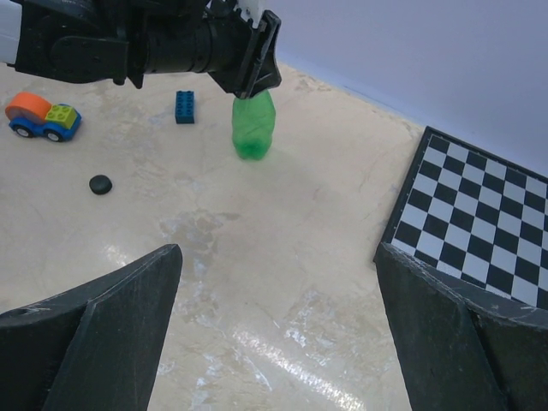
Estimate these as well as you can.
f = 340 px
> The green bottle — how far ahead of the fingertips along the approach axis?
332 millimeters
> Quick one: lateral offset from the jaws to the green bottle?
38 millimeters to the left
